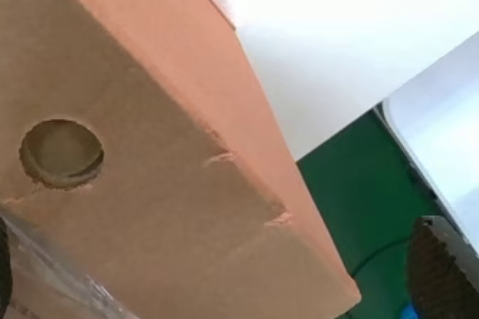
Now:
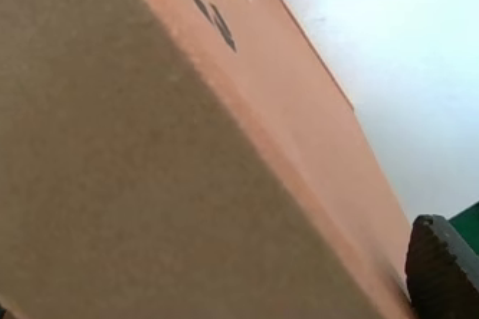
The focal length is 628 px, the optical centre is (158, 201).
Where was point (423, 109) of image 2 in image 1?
[289, 39]
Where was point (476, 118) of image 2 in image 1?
[338, 46]
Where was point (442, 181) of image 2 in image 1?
[313, 107]
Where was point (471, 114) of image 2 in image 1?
[332, 42]
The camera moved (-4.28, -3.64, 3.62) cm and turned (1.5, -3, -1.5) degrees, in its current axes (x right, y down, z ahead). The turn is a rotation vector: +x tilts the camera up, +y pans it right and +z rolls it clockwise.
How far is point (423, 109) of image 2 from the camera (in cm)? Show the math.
Same point in image 1: (289, 39)
Lens distortion: small
Corrected for the turn = (289, 39) rotated by (-1.5, 3, 1.5) degrees = (327, 58)
Parallax in x = 327 − 423 = -96 px
Pixels from centre = 327 − 158 = 169 px
Depth = (focal length × move right − pixels from centre × move ahead) ÷ parallax = (628 × (-4.28) − 169 × 3.62) ÷ (-96) = (-2687.84 − 611.78) ÷ (-96) = -3299.62 ÷ (-96) = 34.4 cm
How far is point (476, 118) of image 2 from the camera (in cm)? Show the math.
Same point in image 1: (338, 46)
Lens distortion: small
Corrected for the turn = (338, 46) rotated by (-1.5, 3, 1.5) degrees = (377, 66)
Parallax in x = 377 − 476 = -99 px
Pixels from centre = 377 − 158 = 219 px
Depth = (focal length × move right − pixels from centre × move ahead) ÷ parallax = (628 × (-4.28) − 219 × 3.62) ÷ (-99) = (-2687.84 − 792.78) ÷ (-99) = -3480.62 ÷ (-99) = 35.2 cm
